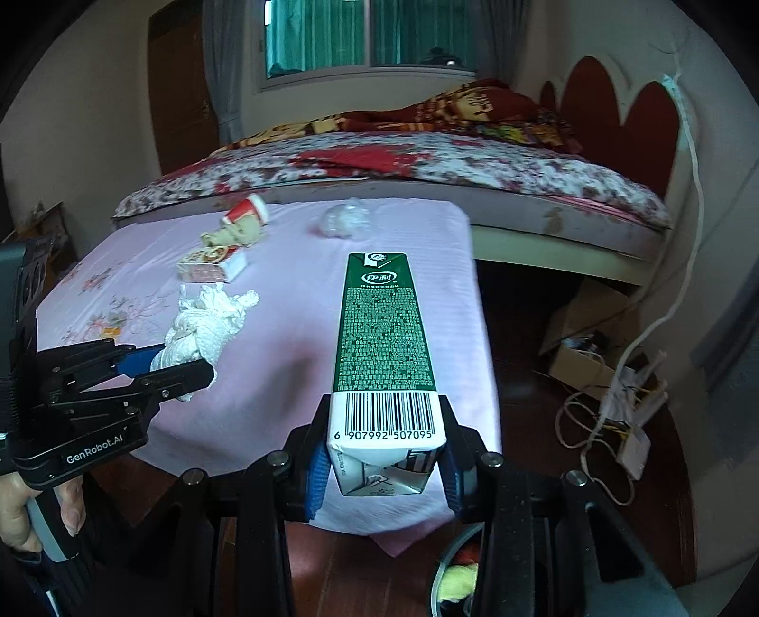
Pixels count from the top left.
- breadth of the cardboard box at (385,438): 3.5 cm
